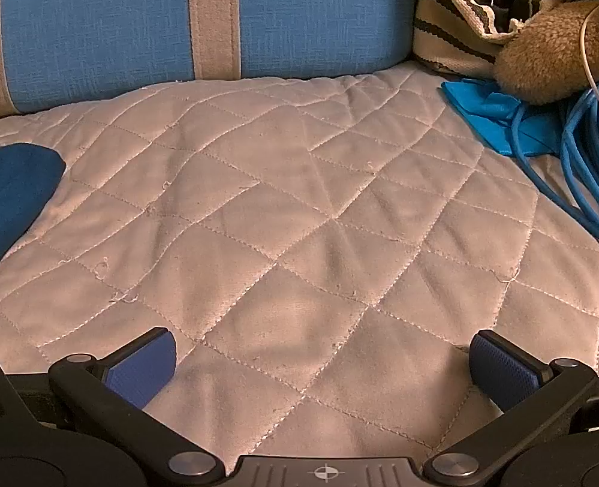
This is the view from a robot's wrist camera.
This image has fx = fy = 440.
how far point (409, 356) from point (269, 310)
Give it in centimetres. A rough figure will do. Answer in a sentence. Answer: As the crow flies, point (409, 356) to point (269, 310) is 5cm.
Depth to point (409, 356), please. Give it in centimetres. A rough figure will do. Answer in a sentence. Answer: From where the picture was taken, point (409, 356) is about 14cm away.
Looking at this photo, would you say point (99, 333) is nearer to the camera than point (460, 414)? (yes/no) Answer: no
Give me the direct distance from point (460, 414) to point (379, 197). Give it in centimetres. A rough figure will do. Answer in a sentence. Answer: As the crow flies, point (460, 414) to point (379, 197) is 12cm.
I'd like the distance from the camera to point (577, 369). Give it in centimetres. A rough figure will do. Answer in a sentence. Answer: Seen from the camera, point (577, 369) lies at a depth of 8cm.
